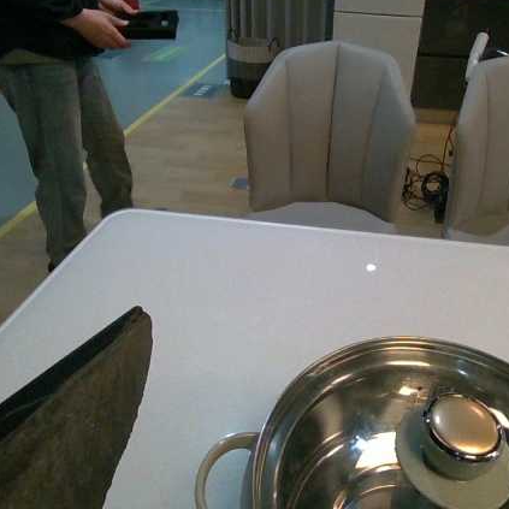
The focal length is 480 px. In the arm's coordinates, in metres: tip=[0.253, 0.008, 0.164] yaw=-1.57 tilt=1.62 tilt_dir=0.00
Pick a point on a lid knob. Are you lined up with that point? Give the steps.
Lid knob: pixel (461, 434)
Where the gripper would land if it went straight down: below the picture
Offset right in the picture: about 0.085 m
Offset up in the picture: about 0.102 m
Picture right, in the arm's axes = (cos(yaw), sin(yaw)) = (cos(-1.57), sin(-1.57)) = (0.001, -1.000)
Picture up, in the arm's axes = (-sin(yaw), cos(yaw)) = (1.000, 0.001)
Move = offset right * picture right + offset up * picture up = 0.085 * (0.001, -1.000) + 0.102 * (1.000, 0.001) = (0.102, -0.085) m
Target = tip + move = (0.253, 0.008) + (0.102, -0.085) = (0.355, -0.077) m
Length of the move = sqrt(0.102^2 + (-0.085)^2) = 0.133 m
Lined up (within 0.02 m)? 0.133 >= 0.02, so no
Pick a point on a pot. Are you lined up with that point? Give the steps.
Pot: pixel (317, 438)
Where the gripper would land if it went straight down: below the picture
Offset right in the picture: about 0.010 m
Offset up in the picture: about 0.168 m
Picture right, in the arm's axes = (cos(yaw), sin(yaw)) = (cos(-1.57), sin(-1.57)) = (0.001, -1.000)
Picture up, in the arm's axes = (-sin(yaw), cos(yaw)) = (1.000, 0.001)
Move = offset right * picture right + offset up * picture up = 0.010 * (0.001, -1.000) + 0.168 * (1.000, 0.001) = (0.168, -0.010) m
Target = tip + move = (0.253, 0.008) + (0.168, -0.010) = (0.421, -0.002) m
Length of the move = sqrt(0.168^2 + (-0.010)^2) = 0.168 m
Lined up (within 0.02 m)? 0.168 >= 0.02, so no
